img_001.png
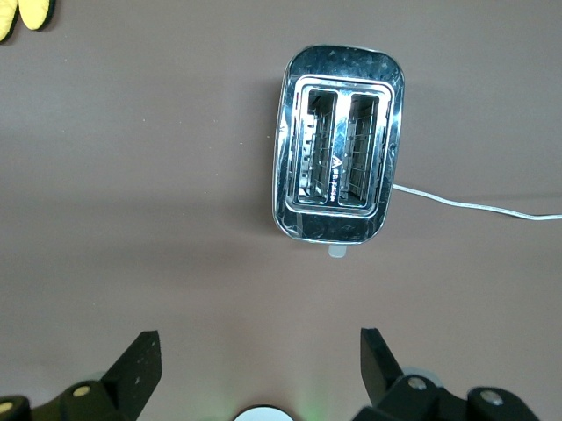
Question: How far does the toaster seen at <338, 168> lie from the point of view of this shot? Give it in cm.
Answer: 43.1 cm

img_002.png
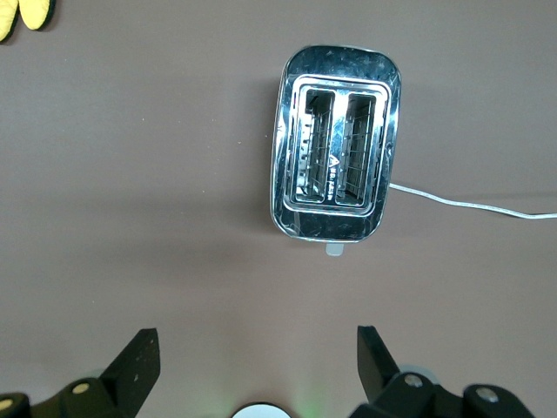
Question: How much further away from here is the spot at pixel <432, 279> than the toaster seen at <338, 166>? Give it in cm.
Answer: 22.2 cm

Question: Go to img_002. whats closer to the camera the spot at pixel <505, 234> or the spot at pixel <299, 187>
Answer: The spot at pixel <299, 187>

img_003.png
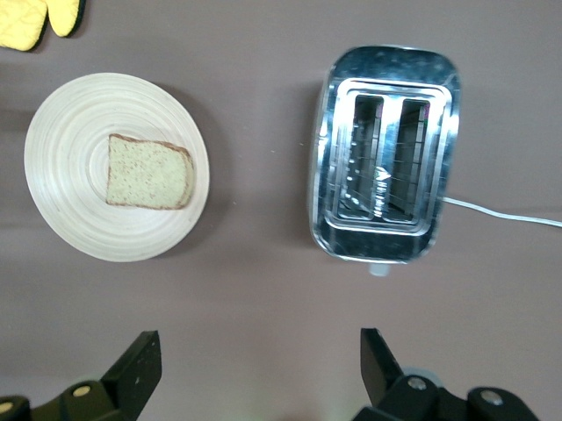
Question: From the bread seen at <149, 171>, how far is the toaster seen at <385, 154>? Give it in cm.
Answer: 36.9 cm

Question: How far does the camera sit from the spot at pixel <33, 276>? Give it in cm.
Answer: 62.2 cm

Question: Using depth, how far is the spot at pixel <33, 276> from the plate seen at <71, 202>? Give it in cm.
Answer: 17.4 cm

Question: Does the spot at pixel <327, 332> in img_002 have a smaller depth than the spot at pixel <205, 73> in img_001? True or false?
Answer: False

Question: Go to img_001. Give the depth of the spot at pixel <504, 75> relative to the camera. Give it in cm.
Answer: 58.4 cm

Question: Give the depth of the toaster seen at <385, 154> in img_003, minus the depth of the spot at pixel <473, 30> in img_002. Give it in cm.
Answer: -18.2 cm

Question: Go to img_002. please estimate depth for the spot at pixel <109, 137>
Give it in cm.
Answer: 58.7 cm

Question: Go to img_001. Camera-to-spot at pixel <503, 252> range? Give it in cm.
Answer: 64.4 cm

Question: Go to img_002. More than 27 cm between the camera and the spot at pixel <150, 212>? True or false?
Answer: True

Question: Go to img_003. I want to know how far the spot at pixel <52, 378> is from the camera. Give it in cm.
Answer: 65.8 cm

